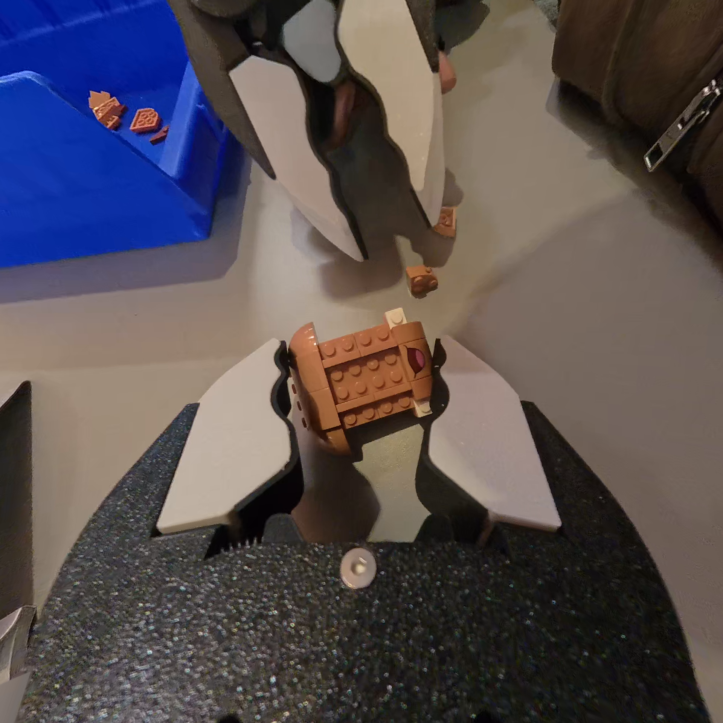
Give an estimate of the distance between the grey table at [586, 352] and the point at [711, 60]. around 12.2 centimetres
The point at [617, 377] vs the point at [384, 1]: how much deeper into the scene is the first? around 2.7 centimetres
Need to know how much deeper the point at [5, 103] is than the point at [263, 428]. around 3.9 centimetres
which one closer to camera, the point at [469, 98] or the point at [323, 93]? the point at [323, 93]
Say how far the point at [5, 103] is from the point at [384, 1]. around 15.2 centimetres
